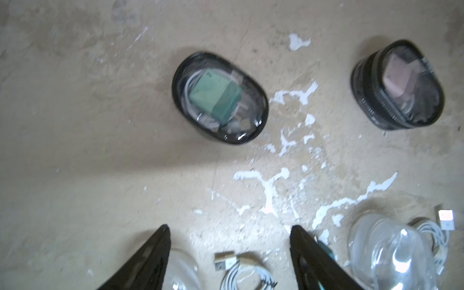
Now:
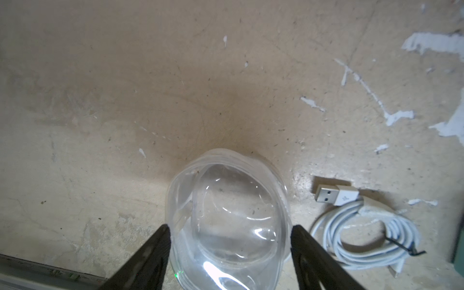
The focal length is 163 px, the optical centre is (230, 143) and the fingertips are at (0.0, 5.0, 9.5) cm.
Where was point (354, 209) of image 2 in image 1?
[236, 269]
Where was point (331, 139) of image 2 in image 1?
[215, 229]
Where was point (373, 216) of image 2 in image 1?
[247, 270]
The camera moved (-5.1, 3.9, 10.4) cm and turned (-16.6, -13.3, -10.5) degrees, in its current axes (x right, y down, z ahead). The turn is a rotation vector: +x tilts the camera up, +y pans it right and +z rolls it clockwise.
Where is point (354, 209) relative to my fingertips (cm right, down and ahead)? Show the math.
In image 1: (236, 269)
Lens distortion: small
With the camera's turn undone = (236, 269) rotated by (16.6, 13.3, 10.5) degrees = (255, 210)
Parallax in x = 255 − 354 = -99 px
Pixels from centre = 255 − 230 = 25 px
Depth = (focal length × move right − pixels from centre × move ahead) / parallax = (163 × (-5.1) − 25 × 10.4) / (-99) = (-831.3 − 260) / (-99) = -1091.3 / (-99) = 11.0 cm
Right of the camera ≈ 8.4 cm
Down from the camera ≈ 4.2 cm
From the fingertips = (right, down, depth) − fingertips = (8.4, 4.2, 11.0) − (0.0, 5.0, 9.5) = (8.4, -0.8, 1.5) cm
Between the fingers? no
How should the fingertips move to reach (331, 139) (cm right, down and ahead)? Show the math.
In image 1: (215, 229)
Lens distortion: small
With the camera's turn undone = (215, 229) rotated by (16.6, 13.3, 10.5) degrees = (243, 175)
Parallax in x = 243 − 331 = -88 px
Pixels from centre = 243 − 230 = 13 px
Depth = (focal length × move right − pixels from centre × move ahead) / parallax = (163 × (-5.1) − 13 × 10.4) / (-88) = (-831.3 − 135.2) / (-88) = -966.5 / (-88) = 11.0 cm
Right of the camera = (x − centre x) × depth / focal length = (331 − 230) × 11.0 / 163 = 6.8 cm
Down from the camera = (y − centre y) × depth / focal length = (139 − 143) × 11.0 / 163 = -0.3 cm
From the fingertips = (right, down, depth) − fingertips = (6.8, -0.3, 11.0) − (0.0, 5.0, 9.5) = (6.8, -5.3, 1.5) cm
Between the fingers? no
